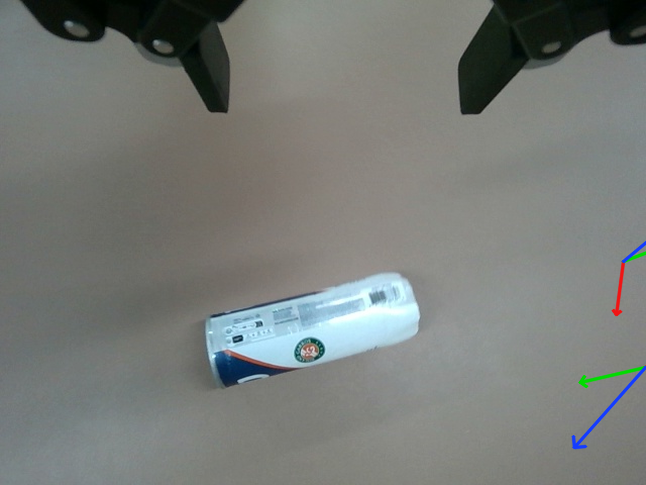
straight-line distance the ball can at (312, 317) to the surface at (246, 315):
2.6 in
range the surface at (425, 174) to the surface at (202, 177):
11.4 in
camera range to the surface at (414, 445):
16.4 in
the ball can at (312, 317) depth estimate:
15.0 in
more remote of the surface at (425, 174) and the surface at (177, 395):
The surface at (425, 174)
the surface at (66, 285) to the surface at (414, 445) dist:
17.0 in
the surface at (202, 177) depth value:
19.6 in
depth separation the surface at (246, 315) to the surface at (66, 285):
2.6 in
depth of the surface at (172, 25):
3.8 in
